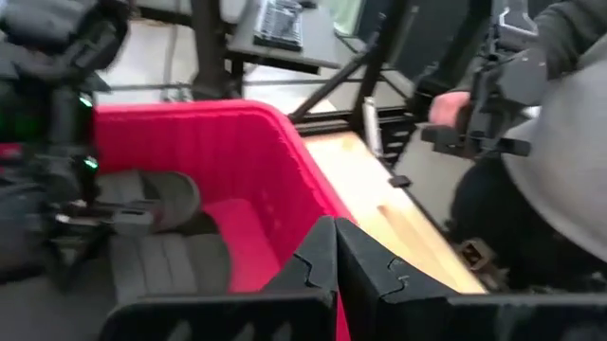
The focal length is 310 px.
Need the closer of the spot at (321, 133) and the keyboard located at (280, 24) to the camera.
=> the spot at (321, 133)
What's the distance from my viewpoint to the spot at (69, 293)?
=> 30.1 centimeters
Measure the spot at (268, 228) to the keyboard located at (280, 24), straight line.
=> 85.2 centimeters
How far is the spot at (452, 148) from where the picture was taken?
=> 41.5 centimeters
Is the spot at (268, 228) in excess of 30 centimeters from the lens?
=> yes
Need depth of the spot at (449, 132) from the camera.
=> 41.5 centimeters
